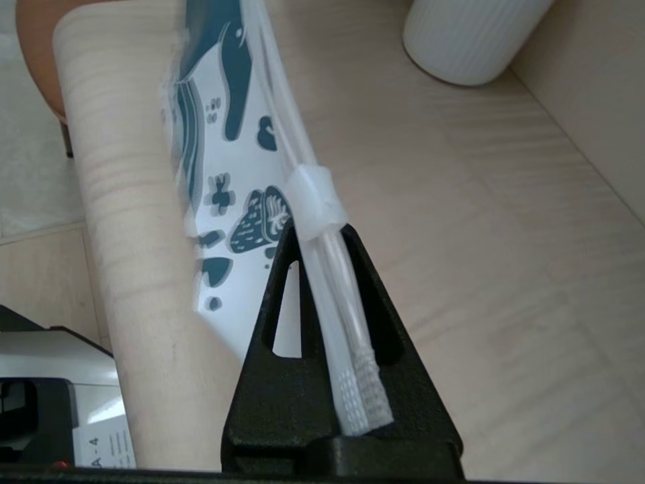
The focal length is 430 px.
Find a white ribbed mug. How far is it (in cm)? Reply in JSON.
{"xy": [465, 34], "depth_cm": 30.6}
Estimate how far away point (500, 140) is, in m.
0.32
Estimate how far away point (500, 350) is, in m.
0.23
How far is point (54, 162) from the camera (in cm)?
116.7
